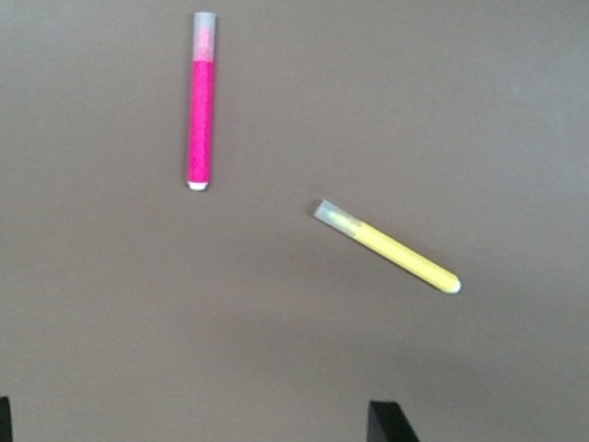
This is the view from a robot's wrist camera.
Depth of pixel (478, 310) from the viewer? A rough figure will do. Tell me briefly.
Measured from the camera, pixel (478, 310) is 0.52 meters away.
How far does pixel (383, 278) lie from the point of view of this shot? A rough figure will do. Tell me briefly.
In camera coordinates, pixel (383, 278) has a depth of 0.51 meters.
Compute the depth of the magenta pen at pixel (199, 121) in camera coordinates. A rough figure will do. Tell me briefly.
The range from the camera to the magenta pen at pixel (199, 121) is 0.45 meters.
